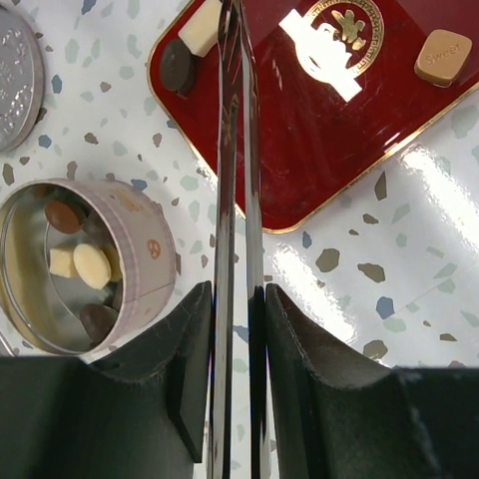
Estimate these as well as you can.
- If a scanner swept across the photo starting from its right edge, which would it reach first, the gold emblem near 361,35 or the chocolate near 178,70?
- the gold emblem
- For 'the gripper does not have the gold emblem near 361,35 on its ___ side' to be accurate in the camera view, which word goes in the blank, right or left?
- left
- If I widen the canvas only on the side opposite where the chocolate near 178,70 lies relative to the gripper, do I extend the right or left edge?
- right
